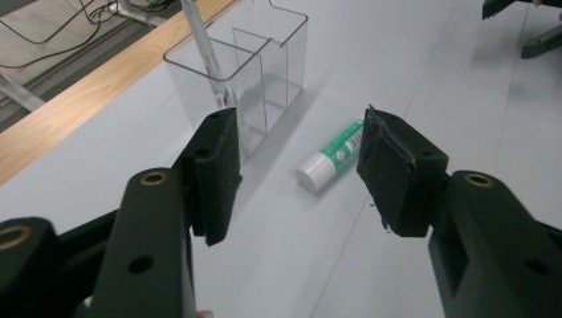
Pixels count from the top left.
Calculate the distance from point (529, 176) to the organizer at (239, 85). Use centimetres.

27.0cm

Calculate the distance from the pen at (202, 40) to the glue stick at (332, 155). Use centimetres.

14.0cm

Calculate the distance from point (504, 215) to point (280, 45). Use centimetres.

20.9cm

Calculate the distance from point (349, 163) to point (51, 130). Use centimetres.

34.0cm

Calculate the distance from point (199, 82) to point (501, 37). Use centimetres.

41.3cm

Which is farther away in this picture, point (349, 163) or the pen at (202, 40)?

Point (349, 163)

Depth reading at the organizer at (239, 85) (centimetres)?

20.8cm

